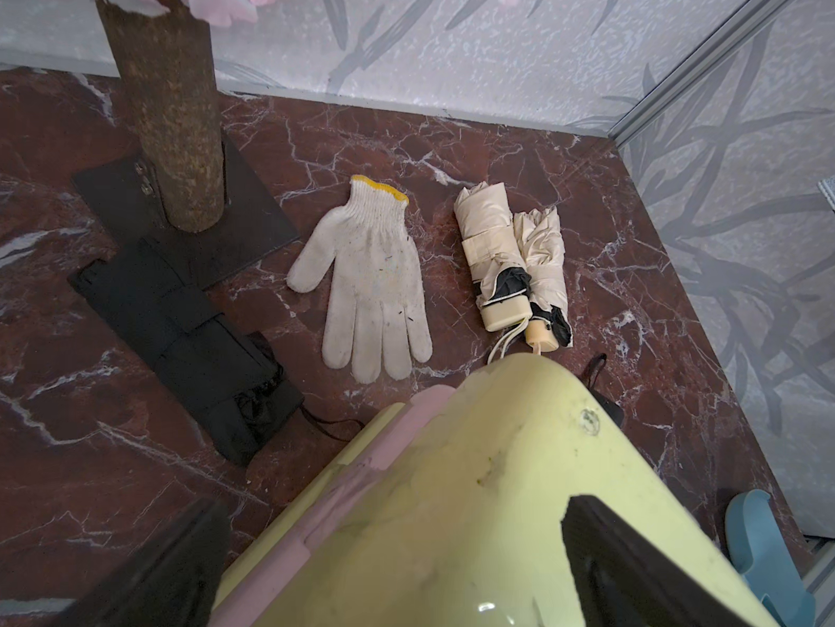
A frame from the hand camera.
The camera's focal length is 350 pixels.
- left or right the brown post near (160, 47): left
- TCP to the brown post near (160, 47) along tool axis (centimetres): 15.7
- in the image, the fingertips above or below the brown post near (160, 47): below
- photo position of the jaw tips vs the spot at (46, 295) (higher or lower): lower
